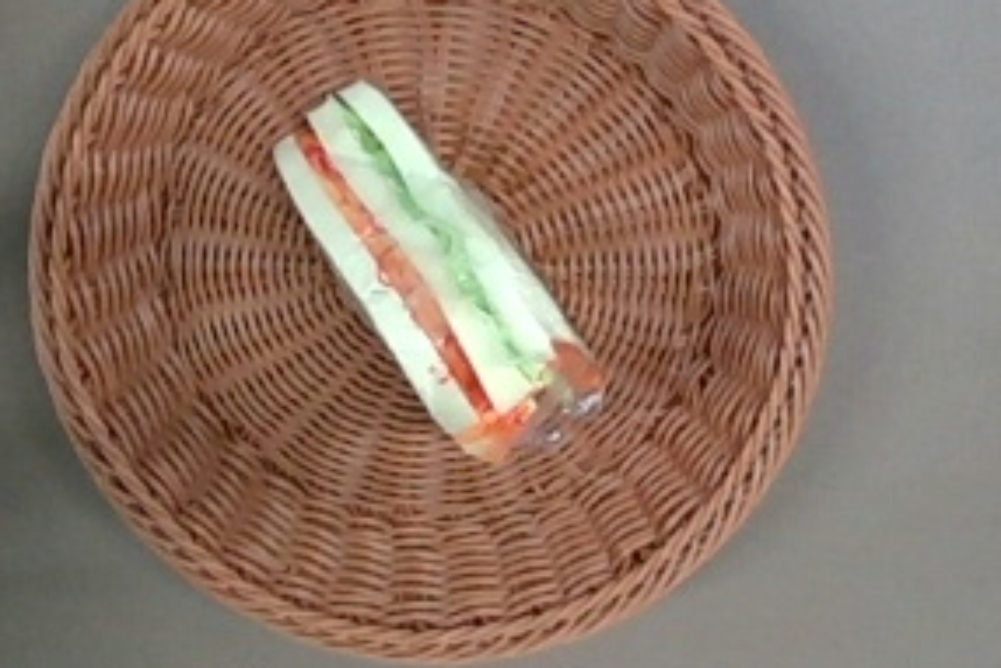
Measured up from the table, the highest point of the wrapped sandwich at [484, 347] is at 12.0 centimetres.
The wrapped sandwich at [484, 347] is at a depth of 44.0 centimetres.
